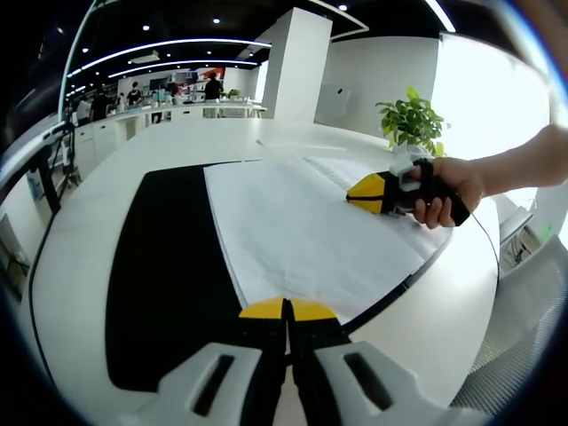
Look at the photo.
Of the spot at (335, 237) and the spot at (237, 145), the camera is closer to the spot at (335, 237).
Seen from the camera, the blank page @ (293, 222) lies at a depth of 19.8 cm.
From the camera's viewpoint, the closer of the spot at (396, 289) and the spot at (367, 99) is the spot at (396, 289).
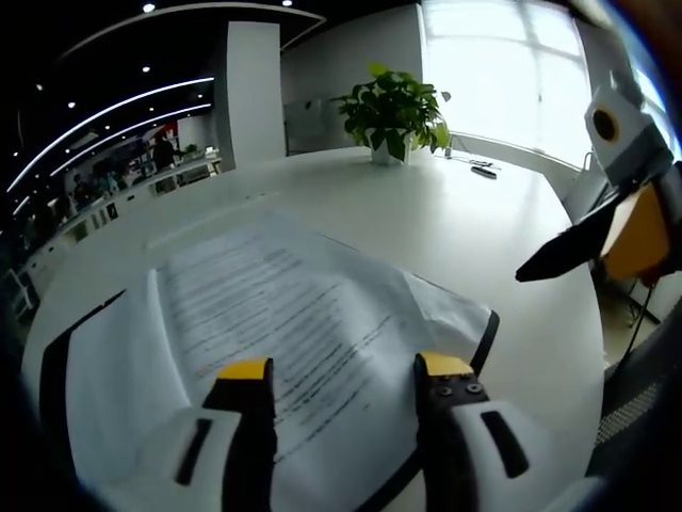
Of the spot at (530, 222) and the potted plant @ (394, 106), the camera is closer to the spot at (530, 222).
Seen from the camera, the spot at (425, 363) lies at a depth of 9.4 cm.
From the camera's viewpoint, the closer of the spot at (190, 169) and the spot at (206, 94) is the spot at (190, 169).
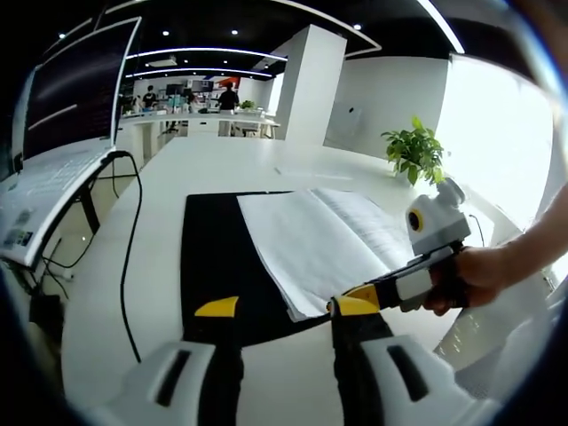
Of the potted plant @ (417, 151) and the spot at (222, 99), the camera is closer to the potted plant @ (417, 151).
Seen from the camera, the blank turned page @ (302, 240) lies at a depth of 30.3 cm.
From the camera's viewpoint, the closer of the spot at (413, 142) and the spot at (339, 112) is the spot at (413, 142).
